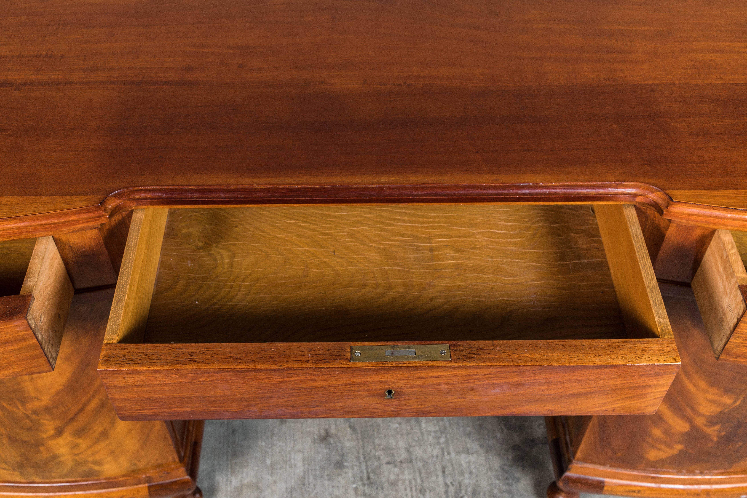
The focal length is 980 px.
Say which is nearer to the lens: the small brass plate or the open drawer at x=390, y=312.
The small brass plate
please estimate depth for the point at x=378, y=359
0.854 metres
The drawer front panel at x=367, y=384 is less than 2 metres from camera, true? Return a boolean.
True
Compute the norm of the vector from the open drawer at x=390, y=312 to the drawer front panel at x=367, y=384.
0.153 metres
